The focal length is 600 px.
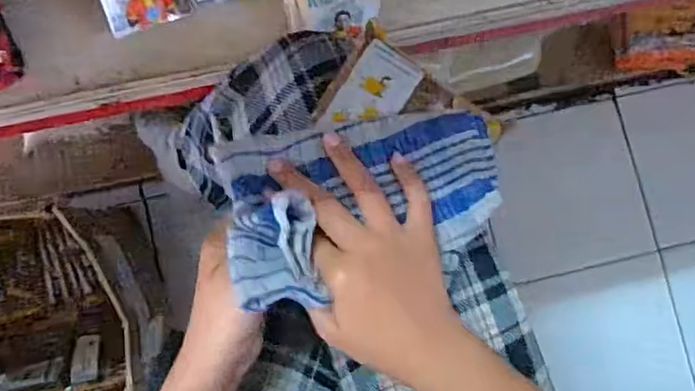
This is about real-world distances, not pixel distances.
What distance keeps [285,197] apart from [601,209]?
101.0 cm

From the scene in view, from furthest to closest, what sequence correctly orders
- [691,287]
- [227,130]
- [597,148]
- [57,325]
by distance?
[691,287], [597,148], [57,325], [227,130]

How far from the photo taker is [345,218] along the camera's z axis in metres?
0.38

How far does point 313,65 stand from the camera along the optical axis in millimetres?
455

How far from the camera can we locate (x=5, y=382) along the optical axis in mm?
912

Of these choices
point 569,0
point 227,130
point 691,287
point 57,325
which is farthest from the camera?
point 691,287

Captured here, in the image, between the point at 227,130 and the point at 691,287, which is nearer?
the point at 227,130

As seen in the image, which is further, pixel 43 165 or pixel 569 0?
pixel 43 165

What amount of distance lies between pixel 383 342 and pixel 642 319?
96.9 cm

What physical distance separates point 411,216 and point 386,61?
0.12m

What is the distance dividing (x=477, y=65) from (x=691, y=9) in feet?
1.20

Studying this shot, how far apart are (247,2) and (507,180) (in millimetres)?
855

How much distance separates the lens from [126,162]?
1.02m

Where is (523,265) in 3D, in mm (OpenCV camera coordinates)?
(390, 155, 1333)

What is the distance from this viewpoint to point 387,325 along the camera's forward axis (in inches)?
14.58

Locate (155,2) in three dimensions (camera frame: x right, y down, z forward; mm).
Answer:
(-178, -178, 556)

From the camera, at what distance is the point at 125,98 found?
58.7 cm

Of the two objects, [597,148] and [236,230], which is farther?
[597,148]

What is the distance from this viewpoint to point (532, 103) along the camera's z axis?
1.15 meters

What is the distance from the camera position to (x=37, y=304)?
943 mm

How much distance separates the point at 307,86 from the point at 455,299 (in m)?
0.19

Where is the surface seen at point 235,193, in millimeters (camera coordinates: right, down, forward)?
(-72, -2, 387)

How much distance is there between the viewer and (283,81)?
1.517ft
